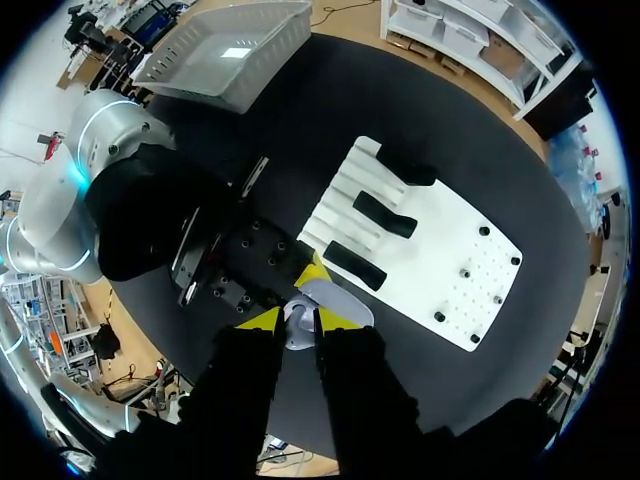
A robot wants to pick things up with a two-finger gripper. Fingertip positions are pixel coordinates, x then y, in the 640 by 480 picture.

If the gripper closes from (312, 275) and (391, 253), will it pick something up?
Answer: No

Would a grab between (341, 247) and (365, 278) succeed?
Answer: No

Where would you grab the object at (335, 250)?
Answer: [[342, 279], [363, 245]]

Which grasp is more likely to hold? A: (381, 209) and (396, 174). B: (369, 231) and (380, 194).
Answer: B

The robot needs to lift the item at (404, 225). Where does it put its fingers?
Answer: [[371, 233], [390, 200]]

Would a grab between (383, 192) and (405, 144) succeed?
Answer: Yes

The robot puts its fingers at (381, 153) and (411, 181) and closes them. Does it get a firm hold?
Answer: No

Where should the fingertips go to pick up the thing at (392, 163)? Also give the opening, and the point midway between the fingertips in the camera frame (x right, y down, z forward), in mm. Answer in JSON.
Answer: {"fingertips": [[394, 187], [409, 155]], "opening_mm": 45, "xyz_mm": [106, -70, 213]}

